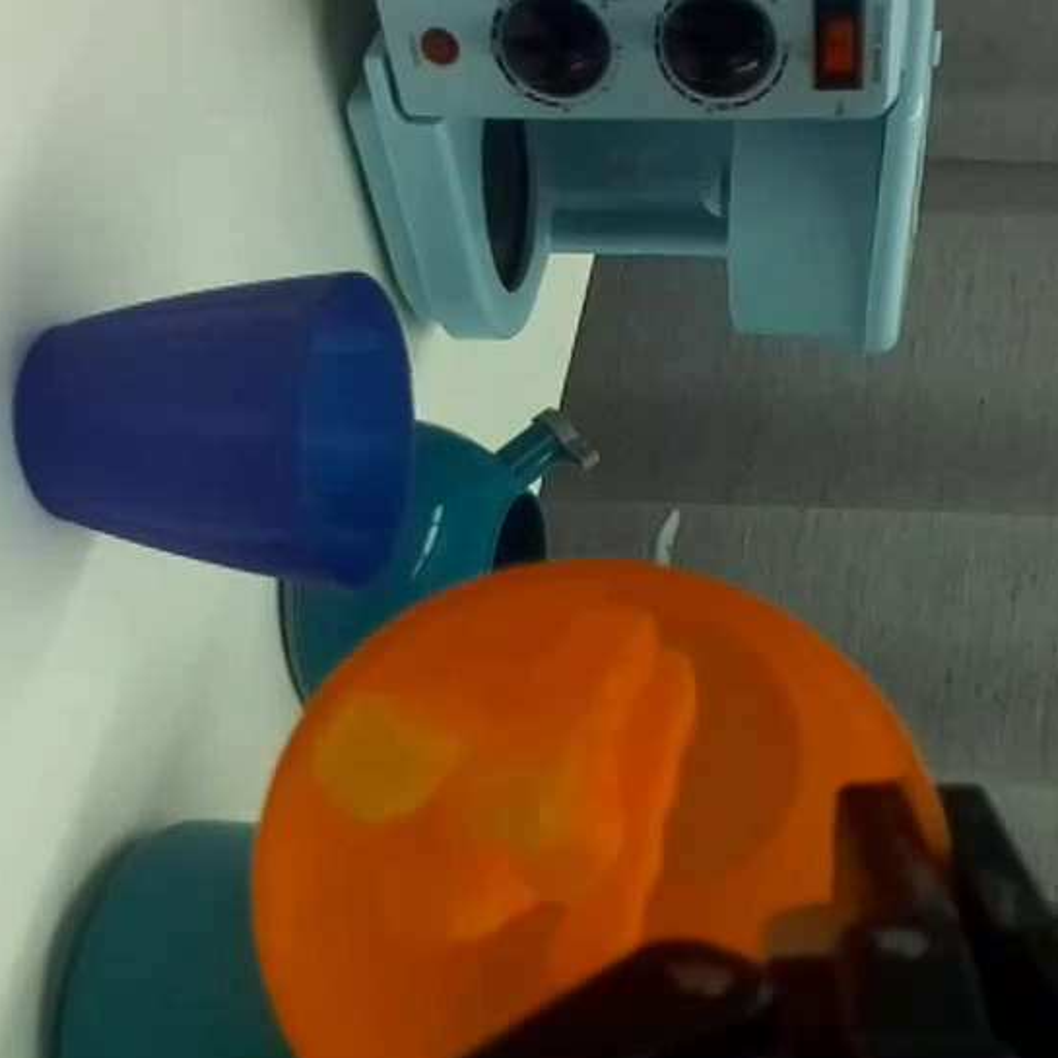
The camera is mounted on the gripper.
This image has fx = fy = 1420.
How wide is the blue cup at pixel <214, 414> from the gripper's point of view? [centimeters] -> 6.4 cm
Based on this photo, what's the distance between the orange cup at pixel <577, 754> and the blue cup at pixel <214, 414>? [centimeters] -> 18.9 cm
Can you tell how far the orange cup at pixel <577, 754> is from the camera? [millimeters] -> 177 mm
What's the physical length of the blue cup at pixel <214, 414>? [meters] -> 0.101 m
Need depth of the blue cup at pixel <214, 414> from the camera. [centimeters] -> 32.7 cm
